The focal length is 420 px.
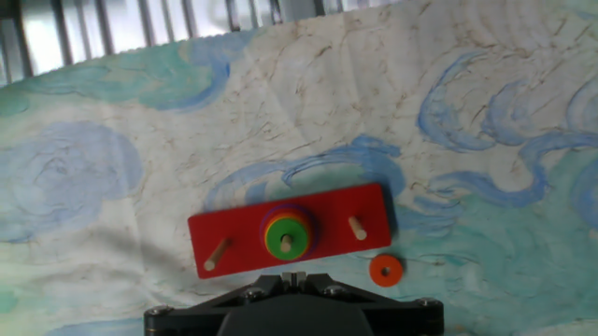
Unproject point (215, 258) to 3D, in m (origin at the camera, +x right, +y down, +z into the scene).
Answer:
(-0.069, 0.075, 0.335)

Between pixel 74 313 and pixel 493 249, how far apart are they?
395mm

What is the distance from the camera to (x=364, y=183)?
39.0 centimetres

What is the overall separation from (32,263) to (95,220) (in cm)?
7.3

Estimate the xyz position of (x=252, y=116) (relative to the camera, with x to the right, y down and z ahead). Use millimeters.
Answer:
(-45, -44, 390)

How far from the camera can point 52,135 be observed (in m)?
0.39

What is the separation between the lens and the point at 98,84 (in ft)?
1.28

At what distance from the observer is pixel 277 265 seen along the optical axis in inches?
15.12

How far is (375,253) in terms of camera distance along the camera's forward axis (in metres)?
0.39

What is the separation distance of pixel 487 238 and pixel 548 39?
0.617ft

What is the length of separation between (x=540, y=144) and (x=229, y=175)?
0.28m

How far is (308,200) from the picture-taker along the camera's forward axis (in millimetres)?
382

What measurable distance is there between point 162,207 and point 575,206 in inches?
14.94

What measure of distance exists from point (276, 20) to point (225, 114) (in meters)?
0.10

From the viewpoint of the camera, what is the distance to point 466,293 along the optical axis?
391mm

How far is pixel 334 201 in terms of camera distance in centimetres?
38.1

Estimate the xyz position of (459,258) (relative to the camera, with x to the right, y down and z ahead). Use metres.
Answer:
(0.145, 0.087, 0.390)

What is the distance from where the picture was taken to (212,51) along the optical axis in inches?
15.29
